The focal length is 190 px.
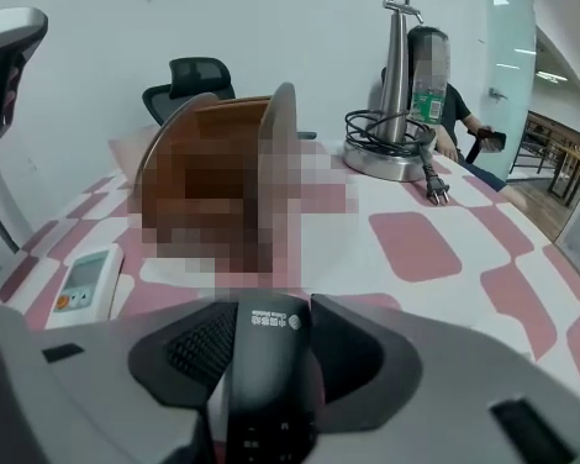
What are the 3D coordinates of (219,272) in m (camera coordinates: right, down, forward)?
(-0.055, 0.032, 0.141)

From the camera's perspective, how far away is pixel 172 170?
12.8 cm

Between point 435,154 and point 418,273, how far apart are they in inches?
13.23

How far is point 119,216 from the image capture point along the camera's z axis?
0.202m

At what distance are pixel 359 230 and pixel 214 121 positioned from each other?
16.9 cm

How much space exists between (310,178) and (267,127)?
0.530ft

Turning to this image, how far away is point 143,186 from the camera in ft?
0.360

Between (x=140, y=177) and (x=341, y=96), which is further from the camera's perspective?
(x=341, y=96)

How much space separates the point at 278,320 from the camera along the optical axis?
106 mm

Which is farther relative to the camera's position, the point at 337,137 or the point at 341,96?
the point at 337,137

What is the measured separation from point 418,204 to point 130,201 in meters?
0.404

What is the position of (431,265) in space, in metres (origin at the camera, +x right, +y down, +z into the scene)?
(0.115, 0.030, 0.135)

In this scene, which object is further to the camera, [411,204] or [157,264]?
[411,204]

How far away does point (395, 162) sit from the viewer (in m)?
0.231

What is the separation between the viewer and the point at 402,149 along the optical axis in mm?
237

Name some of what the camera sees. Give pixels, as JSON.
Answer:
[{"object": "black remote control", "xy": [267, 386]}]

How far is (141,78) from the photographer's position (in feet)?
1.908

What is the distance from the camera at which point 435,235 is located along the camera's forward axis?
0.160 m
